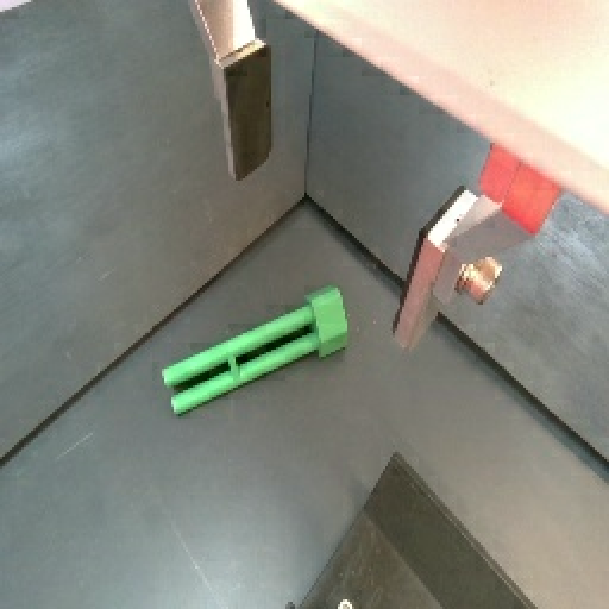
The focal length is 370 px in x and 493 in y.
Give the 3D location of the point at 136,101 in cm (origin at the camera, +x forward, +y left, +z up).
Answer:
(31.6, 13.7, 13.2)

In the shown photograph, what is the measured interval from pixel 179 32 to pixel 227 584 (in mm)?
340

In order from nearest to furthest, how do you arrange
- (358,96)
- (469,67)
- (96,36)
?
(469,67)
(96,36)
(358,96)

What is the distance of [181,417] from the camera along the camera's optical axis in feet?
0.989

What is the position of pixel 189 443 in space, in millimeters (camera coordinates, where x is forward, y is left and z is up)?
(292, 85, -81)

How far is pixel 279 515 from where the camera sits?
0.267m

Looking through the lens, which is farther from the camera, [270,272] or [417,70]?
[270,272]

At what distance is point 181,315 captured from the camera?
0.347 m

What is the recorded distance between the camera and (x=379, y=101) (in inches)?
14.52

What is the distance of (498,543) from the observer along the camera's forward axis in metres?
0.259

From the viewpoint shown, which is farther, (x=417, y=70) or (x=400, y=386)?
(x=400, y=386)

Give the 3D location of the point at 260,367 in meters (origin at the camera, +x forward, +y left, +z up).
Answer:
(0.309, 0.030, -0.038)

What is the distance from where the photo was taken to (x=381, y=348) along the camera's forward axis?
332 mm

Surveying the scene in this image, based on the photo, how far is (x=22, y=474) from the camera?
280 mm

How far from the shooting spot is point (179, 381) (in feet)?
0.954

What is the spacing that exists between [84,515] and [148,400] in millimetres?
75

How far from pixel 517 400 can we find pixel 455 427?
5.9 centimetres

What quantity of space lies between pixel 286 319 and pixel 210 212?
11.5cm

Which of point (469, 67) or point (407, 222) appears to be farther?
point (407, 222)

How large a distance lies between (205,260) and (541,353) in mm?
295

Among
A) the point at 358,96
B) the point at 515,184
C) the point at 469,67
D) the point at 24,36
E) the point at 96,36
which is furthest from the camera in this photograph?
the point at 358,96

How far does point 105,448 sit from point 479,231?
292mm

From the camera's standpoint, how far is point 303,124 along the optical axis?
402mm
